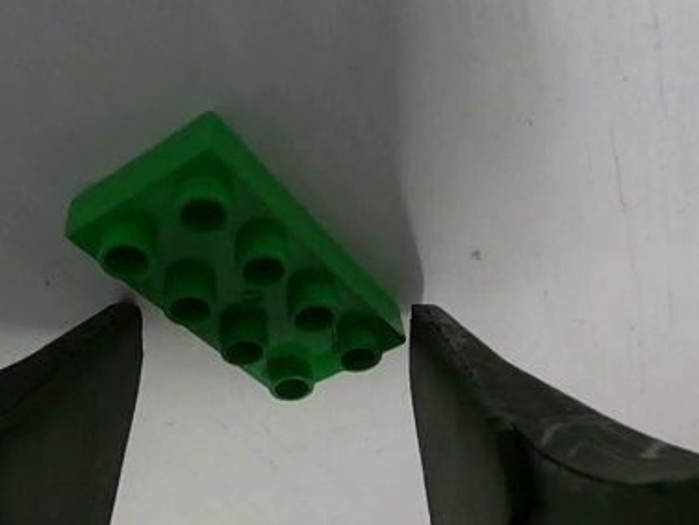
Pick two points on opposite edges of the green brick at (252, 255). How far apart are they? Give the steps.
Actual span ≈ 3.0 cm
Opposite edges: (182, 324), (302, 208)
Apparent span = sqrt((302 - 182)^2 + (324 - 208)^2) = 167 px
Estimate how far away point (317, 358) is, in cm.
15.3
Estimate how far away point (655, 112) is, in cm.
12.4
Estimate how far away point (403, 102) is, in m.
0.118
